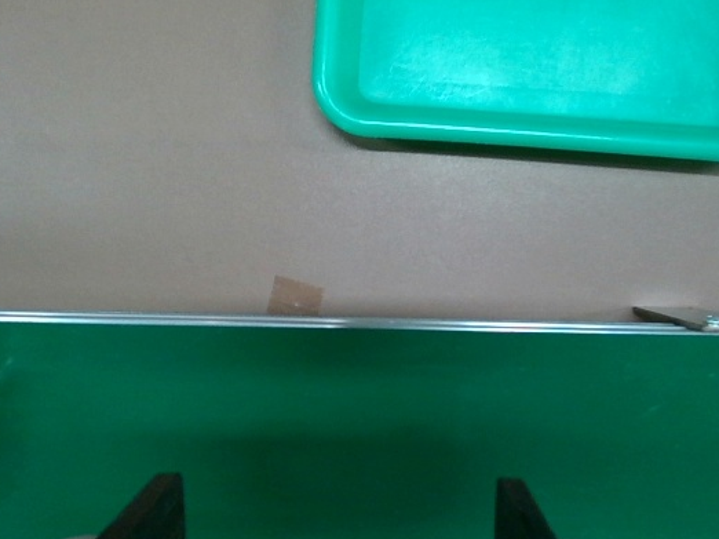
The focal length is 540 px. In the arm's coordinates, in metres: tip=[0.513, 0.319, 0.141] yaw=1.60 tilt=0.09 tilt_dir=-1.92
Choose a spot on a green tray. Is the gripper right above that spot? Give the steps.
Green tray: at (543, 134)
Spot straight below the gripper: (367, 416)
Gap right in the image ≈ 0.085 m
Gap up in the image ≈ 0.131 m
Image right, in the arm's axes = (cos(yaw), sin(yaw)) = (cos(1.60), sin(1.60)) = (-0.029, 1.000)
Image up, in the arm's axes = (-sin(yaw), cos(yaw)) = (-1.000, -0.029)
Move = gap right × image right + gap up × image up = 0.085 × (-0.029, 1.000) + 0.131 × (-1.000, -0.029) = (-0.133, 0.081) m
Target = tip + move = (0.513, 0.319) + (-0.133, 0.081) = (0.380, 0.400) m
Distance to move = √((-0.133)² + 0.081²) = 0.156 m
Lined up (within 0.02 m)? 0.156 ≥ 0.02, so no
